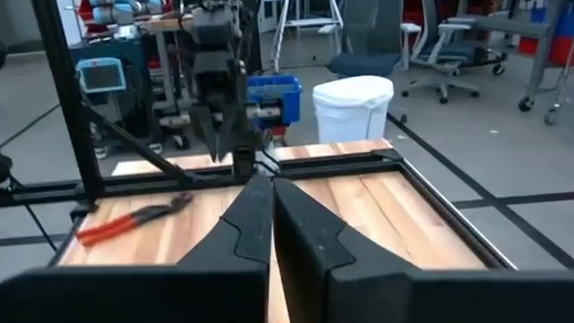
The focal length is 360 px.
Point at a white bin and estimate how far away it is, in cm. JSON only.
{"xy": [350, 99], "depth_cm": 186.2}
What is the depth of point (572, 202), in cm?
187.5
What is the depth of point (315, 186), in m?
0.810
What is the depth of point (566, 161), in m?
2.234
